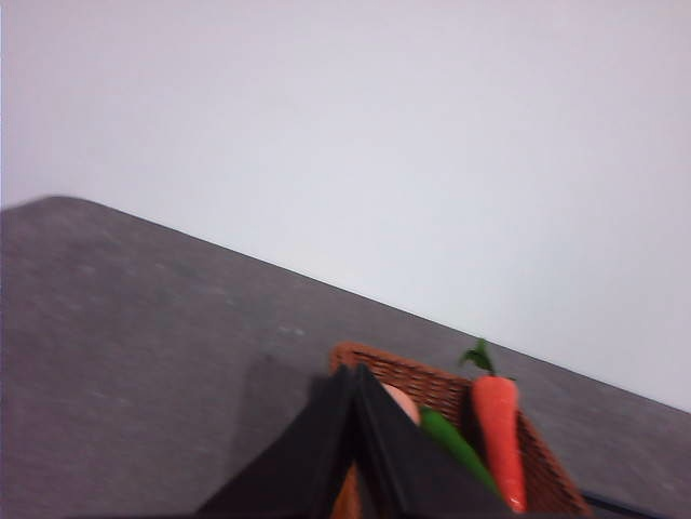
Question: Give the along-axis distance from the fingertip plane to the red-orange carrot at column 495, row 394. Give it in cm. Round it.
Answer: Around 27 cm to go.

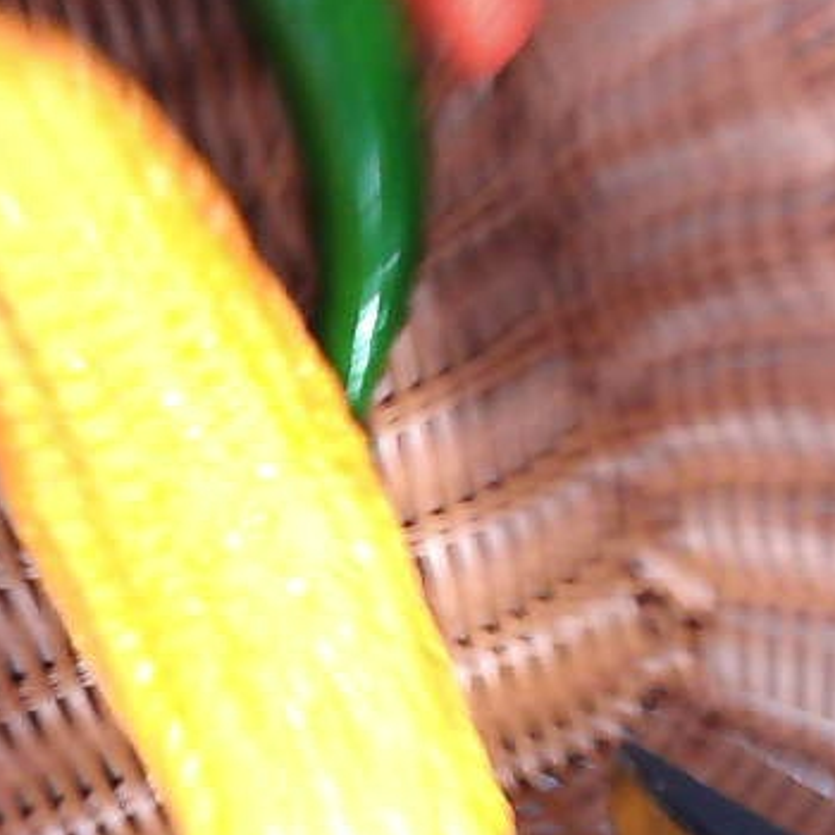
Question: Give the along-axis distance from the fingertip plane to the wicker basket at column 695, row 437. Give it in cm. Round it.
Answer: Around 5 cm to go.

